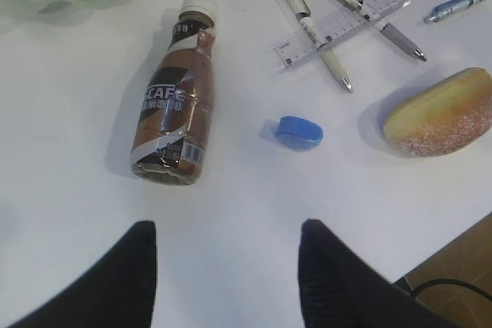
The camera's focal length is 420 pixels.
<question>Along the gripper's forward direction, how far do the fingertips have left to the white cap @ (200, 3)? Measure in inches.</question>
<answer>Approx. 11.3 inches.</answer>
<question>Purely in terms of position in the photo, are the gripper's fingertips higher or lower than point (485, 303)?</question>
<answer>Higher.</answer>
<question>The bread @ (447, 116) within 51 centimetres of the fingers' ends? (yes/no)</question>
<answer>Yes.</answer>
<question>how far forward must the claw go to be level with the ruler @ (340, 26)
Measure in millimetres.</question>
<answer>Approx. 334 millimetres.</answer>
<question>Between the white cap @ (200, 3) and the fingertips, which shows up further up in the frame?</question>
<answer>The white cap @ (200, 3).</answer>
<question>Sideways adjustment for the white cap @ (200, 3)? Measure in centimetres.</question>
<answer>2.2 centimetres left.</answer>
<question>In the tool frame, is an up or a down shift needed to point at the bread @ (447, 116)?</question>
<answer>Down.</answer>
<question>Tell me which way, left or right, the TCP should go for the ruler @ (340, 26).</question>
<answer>Right.</answer>
